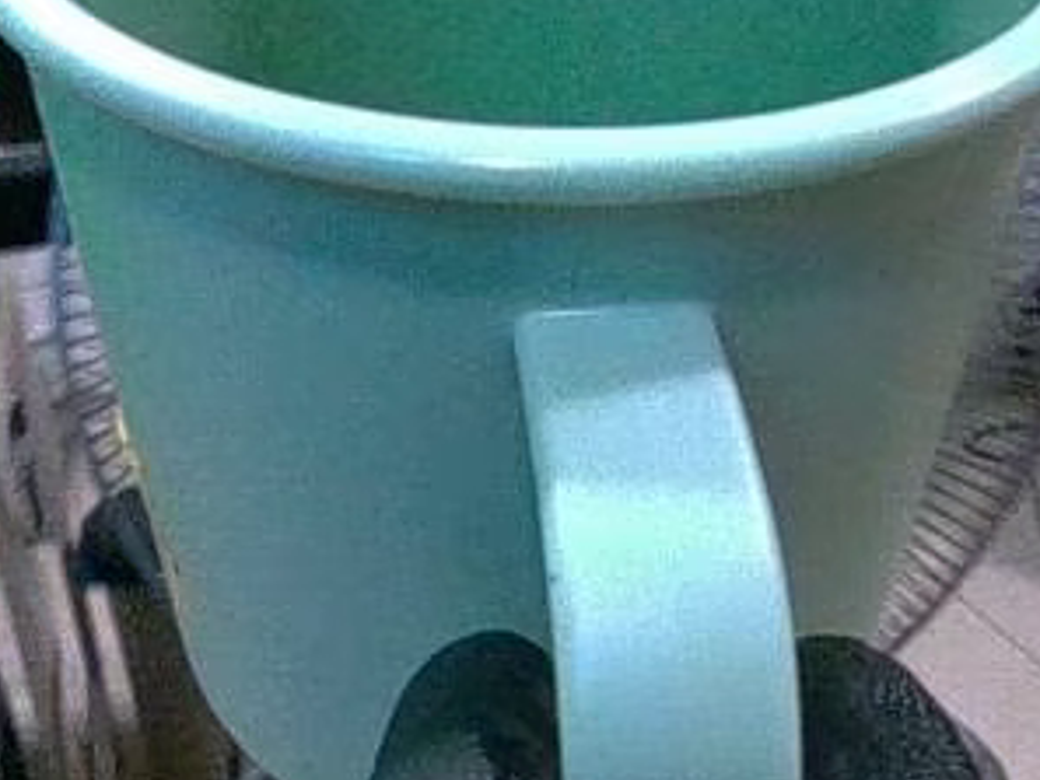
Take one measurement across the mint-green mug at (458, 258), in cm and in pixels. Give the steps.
Physical size: about 6.9 cm
Edges: (44, 107), (932, 432)
Size in pixels = sqrt((932 - 44)^2 + (432 - 107)^2) = 946 px
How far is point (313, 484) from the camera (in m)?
0.10
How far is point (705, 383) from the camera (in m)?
0.08
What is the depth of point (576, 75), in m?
0.15
